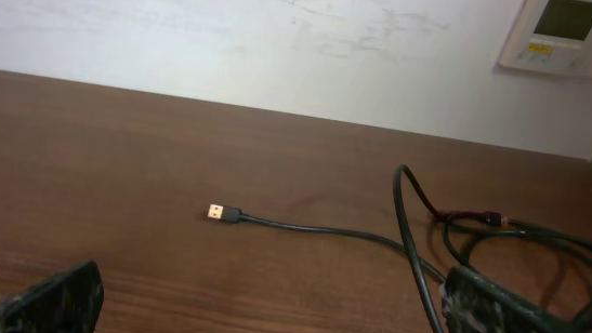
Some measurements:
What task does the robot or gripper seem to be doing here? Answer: Handling a cable
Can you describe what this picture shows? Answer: A black cable with a USB-style plug lies on a brown wooden surface near a pale wall, with dark gripper fingers at the lower edges and part of a light-coloured device with a dark screen at the top right.
Is it the case that point 362,281 lies farther from the camera than point 526,42? Yes or no? Answer: no
Is the separation between point 447,105 and the camera under 10 inches? Yes or no? Answer: no
Could you figure out which of the spot located at 566,29 and point 15,321 is farther away? Tell me briefly. Answer: I'd go with the spot located at 566,29.
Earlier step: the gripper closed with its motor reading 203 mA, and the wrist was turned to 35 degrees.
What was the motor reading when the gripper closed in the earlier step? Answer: The motor reading was 203 mA.
